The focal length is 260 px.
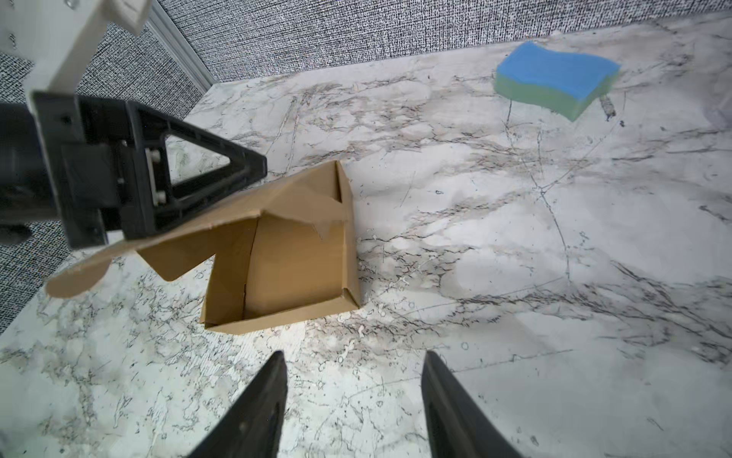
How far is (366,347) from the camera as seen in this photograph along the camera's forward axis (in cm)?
24.0

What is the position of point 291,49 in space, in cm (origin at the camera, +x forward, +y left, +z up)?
(58.9, 14.7, 36.6)

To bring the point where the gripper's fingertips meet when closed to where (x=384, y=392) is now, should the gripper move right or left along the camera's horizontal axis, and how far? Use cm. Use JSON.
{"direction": "right", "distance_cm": 2.6}

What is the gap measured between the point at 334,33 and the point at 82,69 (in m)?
0.49

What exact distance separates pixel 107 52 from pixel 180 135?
68.3 centimetres

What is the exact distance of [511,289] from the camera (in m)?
0.23

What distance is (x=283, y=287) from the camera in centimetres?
29.6

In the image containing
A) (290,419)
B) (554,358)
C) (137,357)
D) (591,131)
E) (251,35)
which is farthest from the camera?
(251,35)

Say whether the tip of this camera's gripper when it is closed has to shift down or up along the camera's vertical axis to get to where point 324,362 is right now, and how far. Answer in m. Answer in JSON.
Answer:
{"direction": "down", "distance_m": 0.077}

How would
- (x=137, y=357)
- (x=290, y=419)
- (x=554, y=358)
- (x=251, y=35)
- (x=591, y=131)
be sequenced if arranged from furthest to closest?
(x=251, y=35), (x=137, y=357), (x=591, y=131), (x=290, y=419), (x=554, y=358)

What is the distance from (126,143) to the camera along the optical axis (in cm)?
13.7

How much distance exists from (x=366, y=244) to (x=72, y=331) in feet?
1.51

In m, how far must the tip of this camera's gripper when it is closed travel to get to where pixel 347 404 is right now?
0.16

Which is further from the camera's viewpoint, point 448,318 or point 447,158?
point 447,158

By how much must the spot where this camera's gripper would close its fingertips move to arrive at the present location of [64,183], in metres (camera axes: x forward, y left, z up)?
(0.019, 0.127, 0.065)

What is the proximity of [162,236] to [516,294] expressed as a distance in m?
0.26

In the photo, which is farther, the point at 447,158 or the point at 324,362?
the point at 447,158

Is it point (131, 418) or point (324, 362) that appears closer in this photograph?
point (324, 362)

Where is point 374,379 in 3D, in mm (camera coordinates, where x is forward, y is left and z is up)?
(224, -17, -131)

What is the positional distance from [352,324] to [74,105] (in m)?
0.23

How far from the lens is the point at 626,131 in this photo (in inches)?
10.43

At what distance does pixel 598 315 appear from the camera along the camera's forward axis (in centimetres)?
19.8

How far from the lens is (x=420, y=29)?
466 millimetres

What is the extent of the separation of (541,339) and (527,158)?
179mm

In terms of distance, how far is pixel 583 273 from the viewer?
0.21 m

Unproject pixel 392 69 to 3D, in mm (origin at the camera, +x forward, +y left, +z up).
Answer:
(461, -67, 253)

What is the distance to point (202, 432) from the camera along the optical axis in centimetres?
24.8
